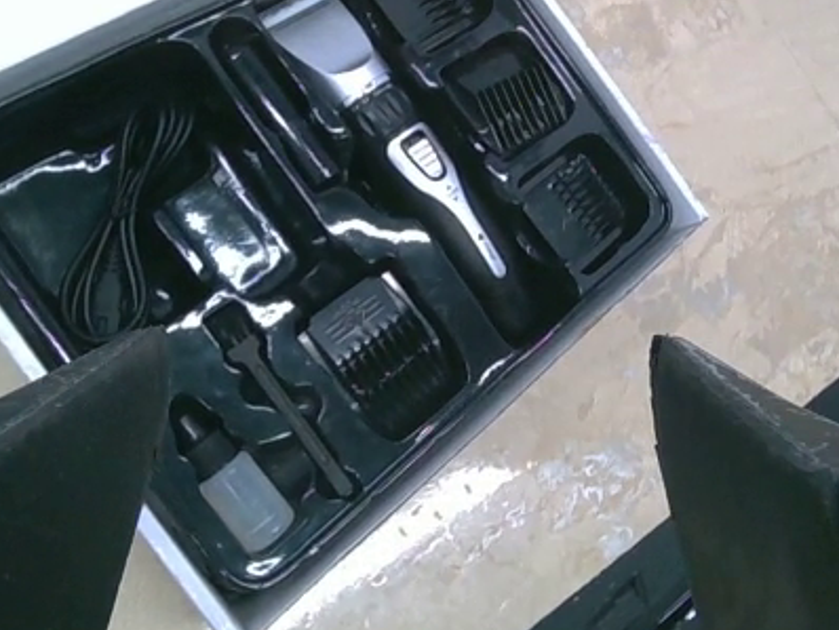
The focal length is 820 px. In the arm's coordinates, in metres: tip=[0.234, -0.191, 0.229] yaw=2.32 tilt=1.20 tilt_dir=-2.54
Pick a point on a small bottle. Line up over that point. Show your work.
Small bottle: pixel (239, 483)
Where the gripper would land: (255, 423)
Error right in the picture ~ -0.004 m
Error up in the picture ~ -0.021 m
Picture right, in the arm's axes = (cos(yaw), sin(yaw)) = (cos(2.32), sin(2.32)) = (-0.681, 0.732)
Picture up, in the arm's axes = (-sin(yaw), cos(yaw)) = (-0.732, -0.681)
Move = error right * picture right + error up * picture up = -0.004 * (-0.681, 0.732) + (-0.021) * (-0.732, -0.681) = (0.018, 0.011) m
Goal = tip + move = (0.234, -0.191) + (0.018, 0.011) = (0.252, -0.180) m
Distance to move = sqrt(0.018**2 + 0.011**2) = 0.021 m
Lined up before the move (within 0.02 m)? 0.021 >= 0.02, so no
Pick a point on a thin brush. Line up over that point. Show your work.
Thin brush: pixel (281, 407)
Where the gripper would land: (255, 423)
Error right in the picture ~ 0.010 m
Error up in the picture ~ 0.006 m
Picture right, in the arm's axes = (cos(yaw), sin(yaw)) = (cos(2.32), sin(2.32)) = (-0.681, 0.732)
Picture up, in the arm's axes = (-sin(yaw), cos(yaw)) = (-0.732, -0.681)
Move = error right * picture right + error up * picture up = 0.010 * (-0.681, 0.732) + 0.006 * (-0.732, -0.681) = (-0.011, 0.003) m
Goal = tip + move = (0.234, -0.191) + (-0.011, 0.003) = (0.223, -0.188) m
Distance to move = sqrt((-0.011)**2 + 0.003**2) = 0.011 m
Lined up before the move (within 0.02 m)? 0.011 < 0.02, so yes
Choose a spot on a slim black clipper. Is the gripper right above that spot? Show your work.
Slim black clipper: pixel (399, 133)
Where the gripper would land: (255, 423)
Error right in the picture ~ 0.052 m
Error up in the picture ~ 0.121 m
Picture right, in the arm's axes = (cos(yaw), sin(yaw)) = (cos(2.32), sin(2.32)) = (-0.681, 0.732)
Picture up, in the arm's axes = (-sin(yaw), cos(yaw)) = (-0.732, -0.681)
Move = error right * picture right + error up * picture up = 0.052 * (-0.681, 0.732) + 0.121 * (-0.732, -0.681) = (-0.124, -0.044) m
Goal = tip + move = (0.234, -0.191) + (-0.124, -0.044) = (0.110, -0.235) m
Distance to move = sqrt((-0.124)**2 + (-0.044)**2) = 0.132 m
Lined up (within 0.02 m)? 0.132 >= 0.02, so no
